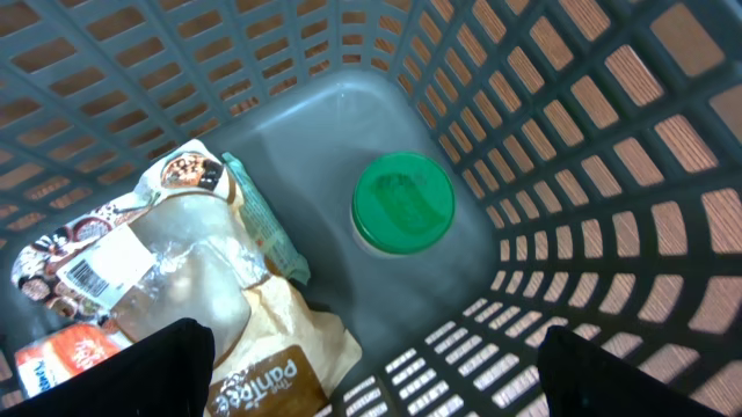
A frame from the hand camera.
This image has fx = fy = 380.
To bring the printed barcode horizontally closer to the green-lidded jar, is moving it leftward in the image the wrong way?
yes
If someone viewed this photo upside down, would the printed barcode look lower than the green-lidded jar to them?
no
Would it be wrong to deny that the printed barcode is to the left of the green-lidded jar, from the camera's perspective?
yes
